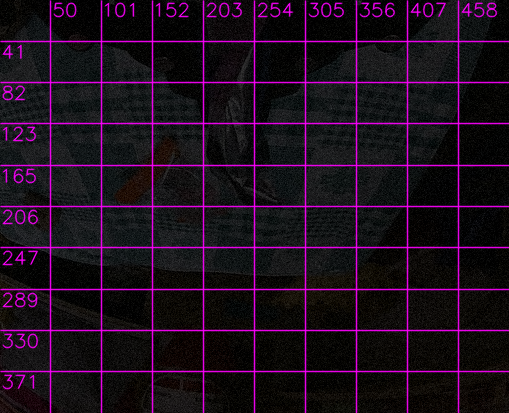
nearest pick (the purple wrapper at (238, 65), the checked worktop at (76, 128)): The purple wrapper
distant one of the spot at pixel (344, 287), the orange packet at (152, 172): The spot at pixel (344, 287)
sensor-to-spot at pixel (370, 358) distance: 66.8 centimetres
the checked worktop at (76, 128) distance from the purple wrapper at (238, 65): 20.5 centimetres
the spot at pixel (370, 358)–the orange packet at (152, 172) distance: 77.5 centimetres
